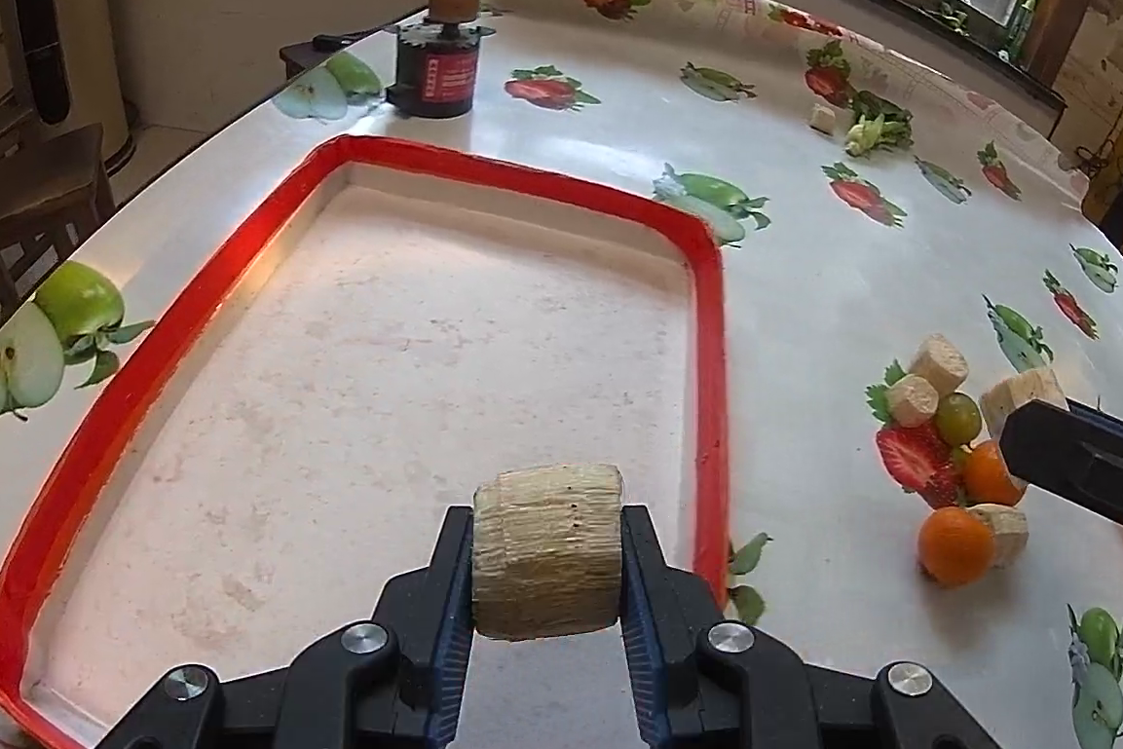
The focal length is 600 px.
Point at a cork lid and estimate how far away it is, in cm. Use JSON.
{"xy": [453, 0], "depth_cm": 32.3}
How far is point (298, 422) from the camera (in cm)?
20.6
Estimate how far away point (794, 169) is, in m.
0.42
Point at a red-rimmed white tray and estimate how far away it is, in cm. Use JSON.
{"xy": [420, 321], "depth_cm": 24.7}
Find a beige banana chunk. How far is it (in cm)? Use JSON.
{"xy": [544, 528], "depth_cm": 10.5}
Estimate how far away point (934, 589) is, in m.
0.20
